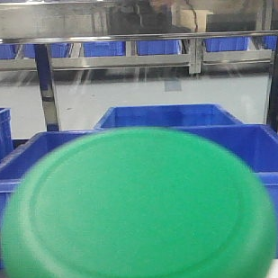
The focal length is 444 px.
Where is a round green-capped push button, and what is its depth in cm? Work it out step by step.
Position in the image: (137, 234)
Opposite edges: (1, 237), (276, 237)
Size in pixels = 276 - 1 = 275 px
Physical size: about 4.9 cm
Distance from the camera = focal length * physical size / size in pixels = 444 * 4.9 / 275 = 7.9 cm
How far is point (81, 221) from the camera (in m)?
0.075
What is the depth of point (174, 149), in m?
0.088
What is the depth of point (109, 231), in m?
0.074
